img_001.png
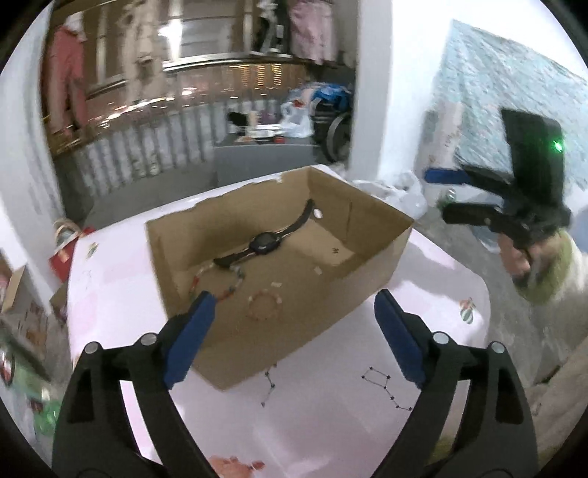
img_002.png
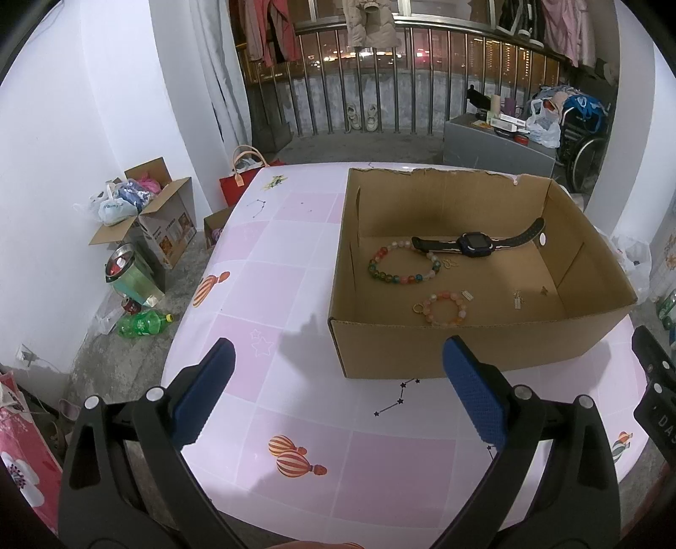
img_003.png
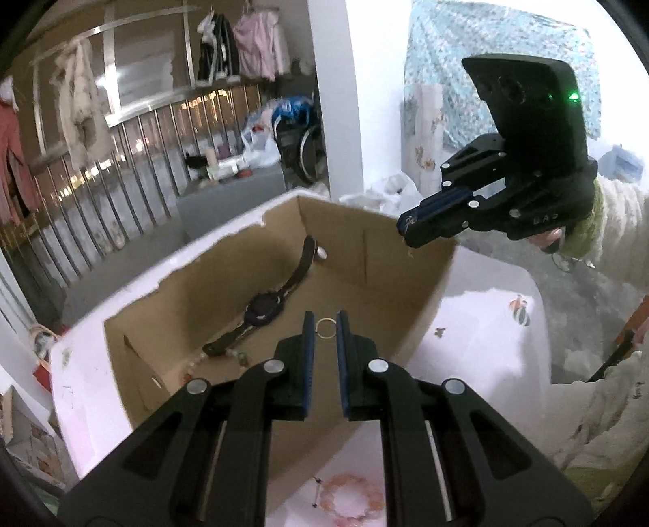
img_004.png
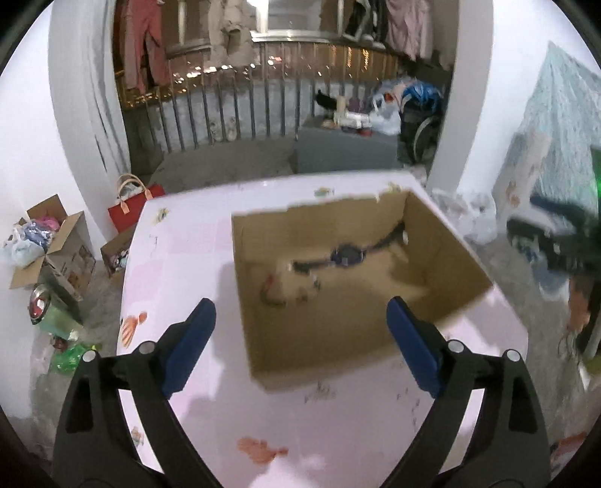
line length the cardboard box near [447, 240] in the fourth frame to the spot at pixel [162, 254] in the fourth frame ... 51.6 cm.
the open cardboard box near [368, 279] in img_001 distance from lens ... 25.6 cm.
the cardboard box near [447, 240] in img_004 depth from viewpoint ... 30.3 cm.
